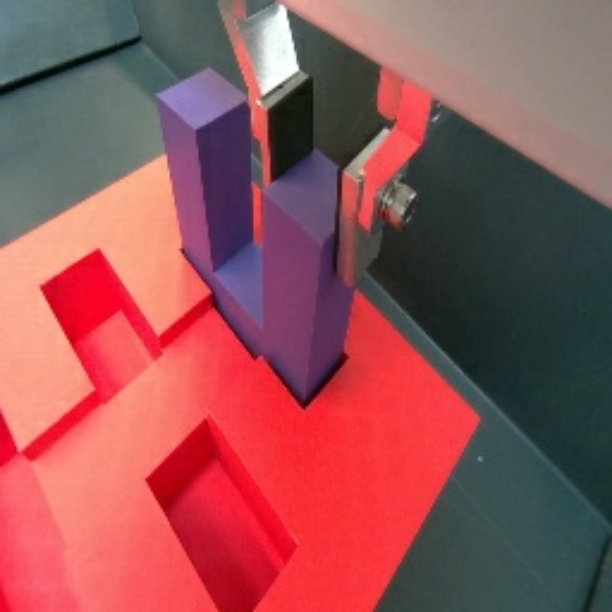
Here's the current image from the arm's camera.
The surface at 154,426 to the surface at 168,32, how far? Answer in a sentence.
The distance separating the surface at 154,426 and the surface at 168,32 is roughly 333 millimeters.

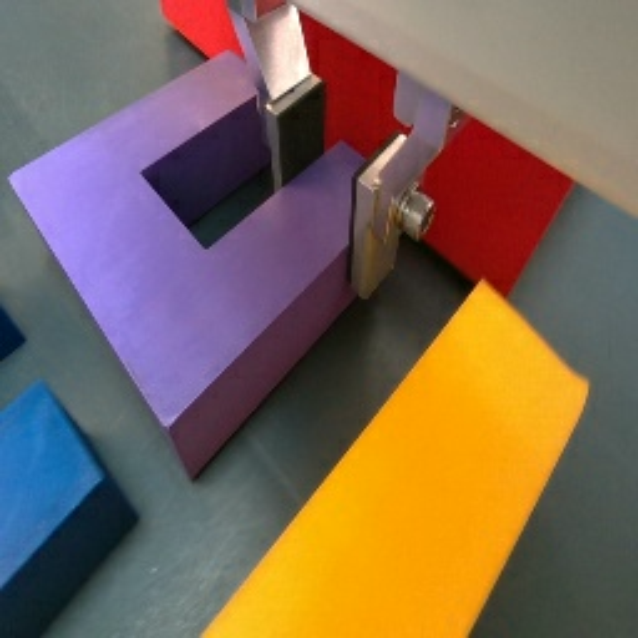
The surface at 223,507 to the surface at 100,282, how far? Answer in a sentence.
The distance separating the surface at 223,507 and the surface at 100,282 is roughly 63 millimeters.

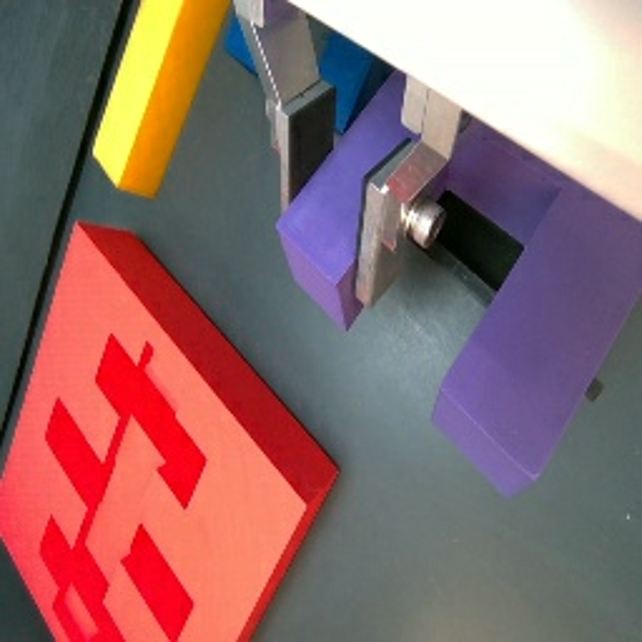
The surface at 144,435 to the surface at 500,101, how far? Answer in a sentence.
The distance separating the surface at 144,435 and the surface at 500,101 is roughly 278 millimeters.

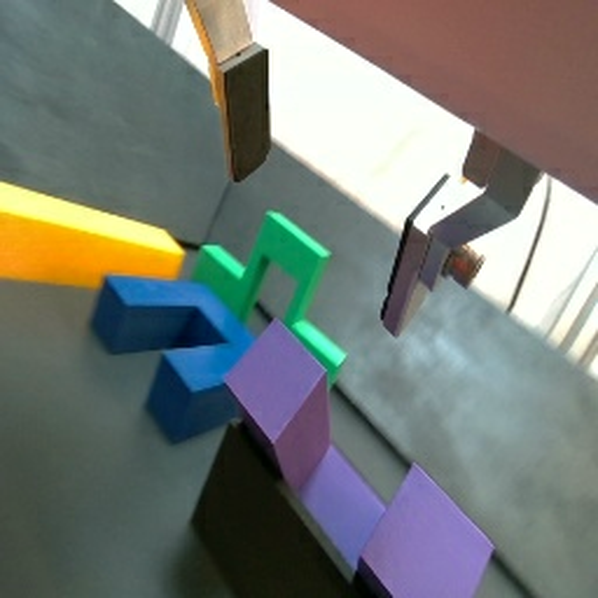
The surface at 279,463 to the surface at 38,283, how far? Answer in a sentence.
The distance separating the surface at 279,463 and the surface at 38,283 is roughly 214 millimeters.

